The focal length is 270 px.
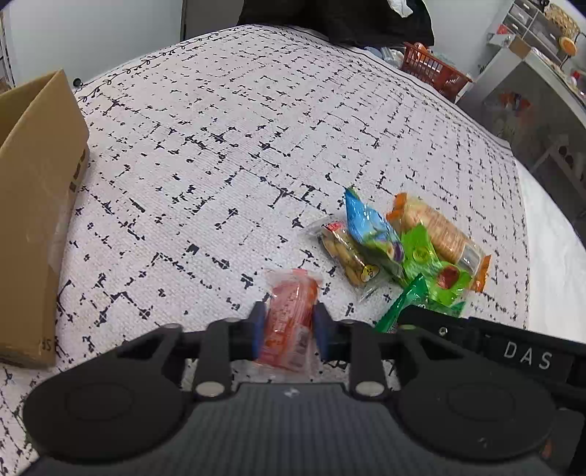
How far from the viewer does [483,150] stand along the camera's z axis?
35.0 centimetres

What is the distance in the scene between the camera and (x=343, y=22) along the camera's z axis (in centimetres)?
39.8

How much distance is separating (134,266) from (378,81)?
1.437 ft

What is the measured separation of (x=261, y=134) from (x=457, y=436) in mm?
269

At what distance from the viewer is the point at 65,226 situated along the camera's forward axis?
15.3 centimetres

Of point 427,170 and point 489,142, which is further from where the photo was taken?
point 489,142

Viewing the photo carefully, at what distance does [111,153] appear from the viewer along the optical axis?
20.8cm

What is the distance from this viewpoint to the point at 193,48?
0.335 metres

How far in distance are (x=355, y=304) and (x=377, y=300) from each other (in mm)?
17

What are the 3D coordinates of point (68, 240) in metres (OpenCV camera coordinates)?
(-0.172, -0.003, 0.159)

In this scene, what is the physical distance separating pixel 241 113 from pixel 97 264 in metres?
0.206

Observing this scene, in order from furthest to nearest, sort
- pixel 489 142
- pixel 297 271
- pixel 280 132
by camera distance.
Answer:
pixel 489 142 > pixel 280 132 > pixel 297 271

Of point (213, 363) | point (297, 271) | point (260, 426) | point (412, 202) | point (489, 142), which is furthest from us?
point (489, 142)

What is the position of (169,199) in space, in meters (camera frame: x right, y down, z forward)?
(-0.095, -0.036, 0.197)

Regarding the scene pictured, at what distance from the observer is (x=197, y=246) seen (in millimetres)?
180

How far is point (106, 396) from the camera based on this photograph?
47 millimetres

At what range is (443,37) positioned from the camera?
0.600 metres

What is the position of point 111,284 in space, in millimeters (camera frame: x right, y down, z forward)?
(-120, 27, 153)

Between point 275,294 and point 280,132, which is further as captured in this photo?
point 280,132

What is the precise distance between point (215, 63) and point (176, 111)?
0.140 meters

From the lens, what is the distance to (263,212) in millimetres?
205

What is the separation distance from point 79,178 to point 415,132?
393 millimetres

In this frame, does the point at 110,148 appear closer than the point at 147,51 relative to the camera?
Yes
